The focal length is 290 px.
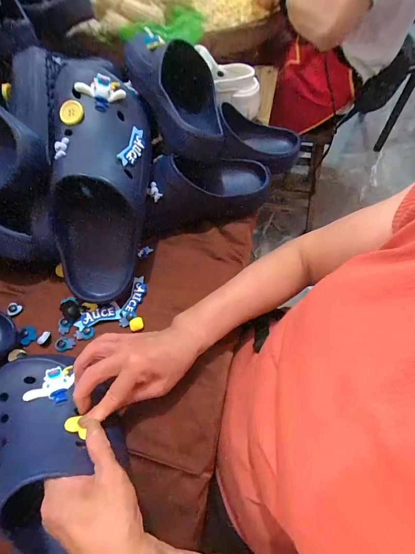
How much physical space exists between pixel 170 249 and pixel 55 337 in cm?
21.2

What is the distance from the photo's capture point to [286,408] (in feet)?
0.816

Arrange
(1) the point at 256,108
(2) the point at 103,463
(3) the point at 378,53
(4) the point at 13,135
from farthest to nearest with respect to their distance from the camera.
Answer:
(3) the point at 378,53
(1) the point at 256,108
(4) the point at 13,135
(2) the point at 103,463

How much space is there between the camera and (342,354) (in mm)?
223

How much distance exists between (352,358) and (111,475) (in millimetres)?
223

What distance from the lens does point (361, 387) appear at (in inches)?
7.83

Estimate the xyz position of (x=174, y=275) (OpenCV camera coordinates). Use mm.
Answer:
(-51, -2, 442)

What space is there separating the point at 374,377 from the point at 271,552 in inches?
10.06

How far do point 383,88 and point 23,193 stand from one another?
40.37 inches

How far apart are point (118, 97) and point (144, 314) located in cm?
28.4

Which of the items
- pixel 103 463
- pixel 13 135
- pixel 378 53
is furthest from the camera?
pixel 378 53

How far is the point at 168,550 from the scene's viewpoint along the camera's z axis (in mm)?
247

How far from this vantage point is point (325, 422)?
0.209 meters

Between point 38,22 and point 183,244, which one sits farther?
point 38,22

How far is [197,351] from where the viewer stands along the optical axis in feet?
1.113

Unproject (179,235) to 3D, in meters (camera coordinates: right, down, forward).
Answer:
(-0.046, -0.069, 0.472)

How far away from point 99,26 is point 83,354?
66.5 centimetres

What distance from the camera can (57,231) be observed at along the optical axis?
1.272 ft

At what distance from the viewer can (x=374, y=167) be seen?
1583 millimetres

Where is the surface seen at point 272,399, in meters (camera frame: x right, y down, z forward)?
(0.062, 0.116, 0.274)

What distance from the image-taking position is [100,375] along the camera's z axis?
11.98 inches

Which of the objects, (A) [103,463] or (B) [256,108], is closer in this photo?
(A) [103,463]

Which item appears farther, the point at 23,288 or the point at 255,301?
the point at 23,288
